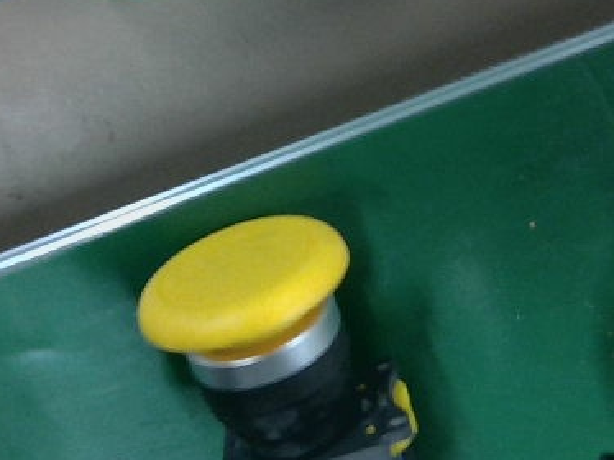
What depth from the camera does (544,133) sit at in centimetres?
15.2

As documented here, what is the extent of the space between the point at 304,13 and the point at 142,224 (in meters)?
0.088

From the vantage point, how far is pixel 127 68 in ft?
0.709

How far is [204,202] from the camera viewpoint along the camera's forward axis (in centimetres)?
15.6

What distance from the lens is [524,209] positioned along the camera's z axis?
15.5cm

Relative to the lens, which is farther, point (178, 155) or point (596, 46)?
point (178, 155)

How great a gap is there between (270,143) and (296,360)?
0.091 metres

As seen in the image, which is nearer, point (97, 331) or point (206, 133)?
point (97, 331)

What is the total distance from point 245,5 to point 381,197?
86mm

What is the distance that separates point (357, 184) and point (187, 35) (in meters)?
0.087

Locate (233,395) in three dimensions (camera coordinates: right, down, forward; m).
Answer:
(-0.014, 0.032, 0.148)

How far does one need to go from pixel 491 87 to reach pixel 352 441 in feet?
0.245

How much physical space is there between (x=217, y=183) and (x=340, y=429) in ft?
0.181

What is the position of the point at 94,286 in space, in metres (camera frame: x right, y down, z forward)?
(-0.044, 0.012, 0.160)

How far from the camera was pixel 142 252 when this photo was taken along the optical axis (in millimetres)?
158

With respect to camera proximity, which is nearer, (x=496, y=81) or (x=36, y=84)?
(x=496, y=81)

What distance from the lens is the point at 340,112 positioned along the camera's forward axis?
219mm

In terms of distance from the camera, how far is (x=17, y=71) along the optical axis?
21.7 centimetres

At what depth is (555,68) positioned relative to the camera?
0.488 ft

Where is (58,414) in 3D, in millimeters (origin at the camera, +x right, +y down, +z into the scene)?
(-54, 40, 166)

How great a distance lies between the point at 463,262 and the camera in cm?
15.8
